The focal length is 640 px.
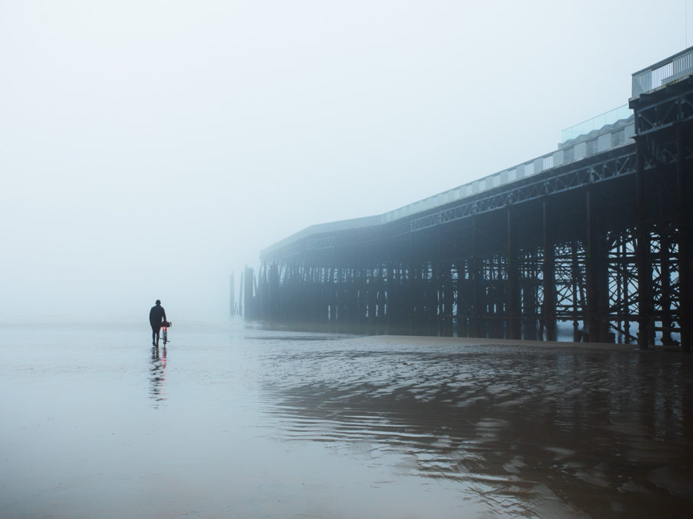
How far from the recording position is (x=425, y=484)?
187 inches

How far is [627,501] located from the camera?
4374 mm

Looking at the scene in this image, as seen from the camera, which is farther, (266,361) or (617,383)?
(266,361)

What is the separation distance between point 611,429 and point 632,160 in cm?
1845

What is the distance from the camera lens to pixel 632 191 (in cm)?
2760

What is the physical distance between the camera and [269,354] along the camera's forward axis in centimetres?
1883

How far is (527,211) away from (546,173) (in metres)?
5.33

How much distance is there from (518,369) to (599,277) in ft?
67.6

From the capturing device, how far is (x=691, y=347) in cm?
2114

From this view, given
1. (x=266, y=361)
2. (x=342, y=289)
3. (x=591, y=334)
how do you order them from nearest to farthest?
(x=266, y=361)
(x=591, y=334)
(x=342, y=289)

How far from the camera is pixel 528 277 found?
3937 centimetres

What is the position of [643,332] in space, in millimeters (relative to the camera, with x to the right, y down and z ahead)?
(9078, 2241, 19868)

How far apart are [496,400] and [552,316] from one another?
729 inches

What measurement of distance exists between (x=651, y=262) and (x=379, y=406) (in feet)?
75.1

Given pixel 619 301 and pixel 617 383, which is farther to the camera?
pixel 619 301

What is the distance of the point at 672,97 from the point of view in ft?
62.7

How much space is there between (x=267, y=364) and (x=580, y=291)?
23.7 metres

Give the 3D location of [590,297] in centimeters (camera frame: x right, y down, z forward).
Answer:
(914, 141, 2422)

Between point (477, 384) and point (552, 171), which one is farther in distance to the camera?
point (552, 171)

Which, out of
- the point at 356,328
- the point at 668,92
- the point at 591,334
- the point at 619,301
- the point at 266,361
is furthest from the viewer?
the point at 356,328

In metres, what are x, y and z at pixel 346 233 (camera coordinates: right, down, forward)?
(-0.05, -2.20, 53.57)

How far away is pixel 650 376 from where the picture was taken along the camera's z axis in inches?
486

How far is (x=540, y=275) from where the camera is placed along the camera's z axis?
5304 centimetres
